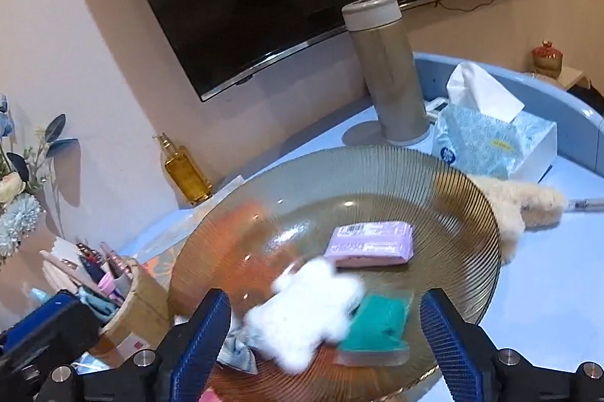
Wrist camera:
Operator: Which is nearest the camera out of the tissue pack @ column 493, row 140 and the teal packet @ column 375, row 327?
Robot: The teal packet, it seems.
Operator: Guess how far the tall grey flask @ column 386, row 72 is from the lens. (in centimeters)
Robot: 36.2 centimeters or so.
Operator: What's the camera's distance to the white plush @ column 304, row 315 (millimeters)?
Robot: Looks like 243 millimeters.
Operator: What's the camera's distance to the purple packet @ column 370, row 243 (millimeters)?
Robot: Close to 291 millimeters.
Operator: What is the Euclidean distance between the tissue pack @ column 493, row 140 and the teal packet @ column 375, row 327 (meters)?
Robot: 0.223 meters or so.
